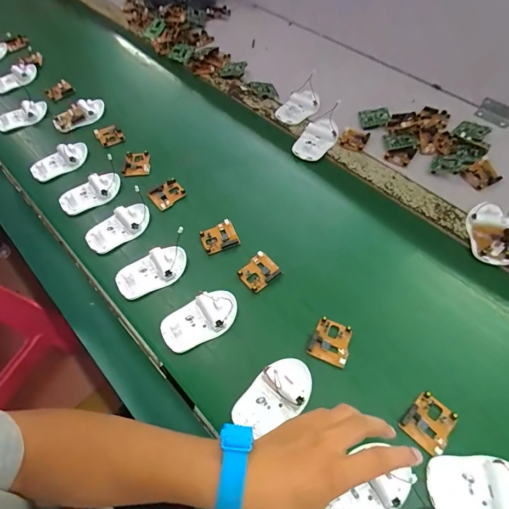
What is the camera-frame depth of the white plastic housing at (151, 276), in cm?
50.1
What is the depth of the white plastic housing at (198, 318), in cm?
45.5
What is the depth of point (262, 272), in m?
0.49
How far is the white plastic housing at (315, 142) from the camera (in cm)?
61.5
